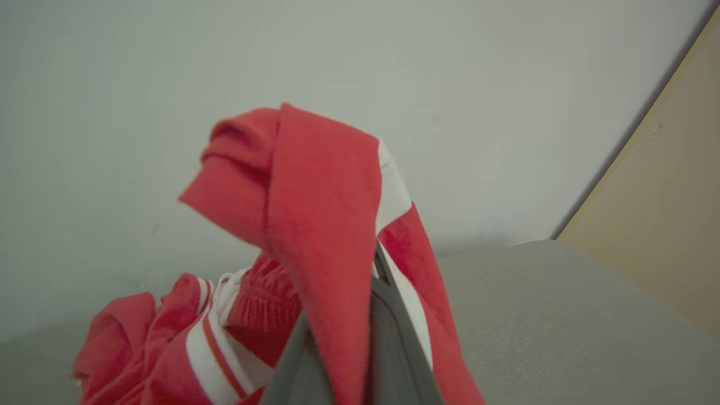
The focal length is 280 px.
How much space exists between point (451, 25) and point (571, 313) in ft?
1.462

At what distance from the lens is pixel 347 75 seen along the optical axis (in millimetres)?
320

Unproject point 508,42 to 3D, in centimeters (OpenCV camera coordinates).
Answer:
(22.3, -23.4, 40.2)

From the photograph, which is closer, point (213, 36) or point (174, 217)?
point (213, 36)

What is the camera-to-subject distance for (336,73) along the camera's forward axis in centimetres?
31.3

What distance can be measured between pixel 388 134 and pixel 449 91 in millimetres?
110

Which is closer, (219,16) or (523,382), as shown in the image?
(219,16)

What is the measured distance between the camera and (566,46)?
0.465m

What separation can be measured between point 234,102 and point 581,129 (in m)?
0.761

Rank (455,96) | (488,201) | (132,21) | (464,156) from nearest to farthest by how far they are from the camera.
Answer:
1. (132,21)
2. (455,96)
3. (464,156)
4. (488,201)

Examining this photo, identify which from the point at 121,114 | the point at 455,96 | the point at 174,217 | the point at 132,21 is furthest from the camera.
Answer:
the point at 455,96

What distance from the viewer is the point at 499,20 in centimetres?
37.4

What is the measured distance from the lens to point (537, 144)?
58.6 centimetres

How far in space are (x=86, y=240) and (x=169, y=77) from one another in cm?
19.8

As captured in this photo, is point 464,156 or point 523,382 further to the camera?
point 464,156

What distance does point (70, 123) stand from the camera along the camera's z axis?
8.99 inches

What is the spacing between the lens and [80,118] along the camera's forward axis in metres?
0.230

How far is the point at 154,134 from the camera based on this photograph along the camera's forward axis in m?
0.263

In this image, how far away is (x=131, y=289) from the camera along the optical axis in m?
0.339

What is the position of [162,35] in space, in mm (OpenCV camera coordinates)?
(-165, -139, 227)

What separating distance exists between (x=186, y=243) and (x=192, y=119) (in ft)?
0.518

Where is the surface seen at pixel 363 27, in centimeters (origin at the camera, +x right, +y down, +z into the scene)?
(0.7, -18.9, 29.9)

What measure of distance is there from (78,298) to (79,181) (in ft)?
0.527
